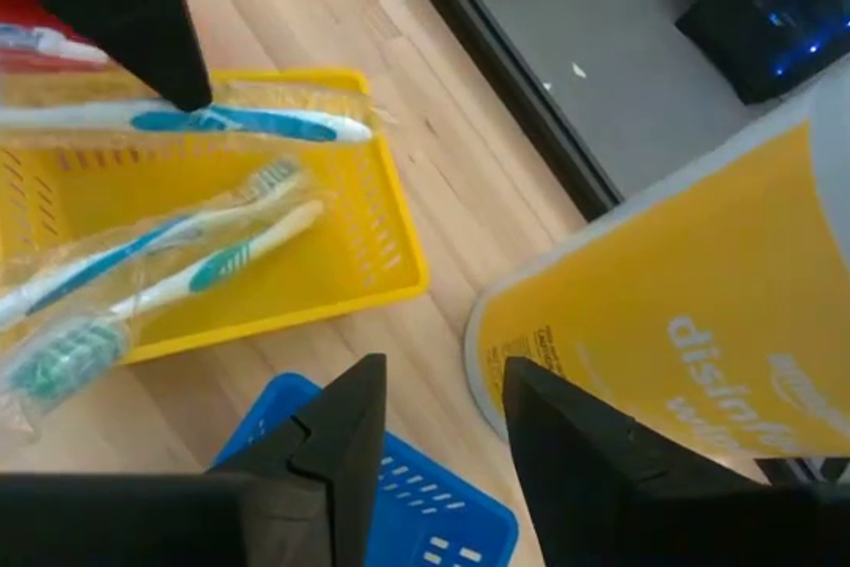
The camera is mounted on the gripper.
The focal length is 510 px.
Q: displacement to the yellow bin seen at (60, 194), fingertip origin, gripper axes
Use mm. No need to be exact. Answer in JSON. Count left and up and forward as positive.
A: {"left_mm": 165, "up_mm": 15, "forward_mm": 129}
Q: What distance along the pointing axis separates the jaws from the blue slotted plastic bin seen at (441, 525) (mm)? No need to be exact. Answer in JSON.
A: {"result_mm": 79}
Q: Based on the wrist camera, what up or down move of the end effector aligns it with the blue slotted plastic bin seen at (441, 525) (mm)? No need to be exact. Answer in JSON. Use signs: + is up.
A: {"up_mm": -123}
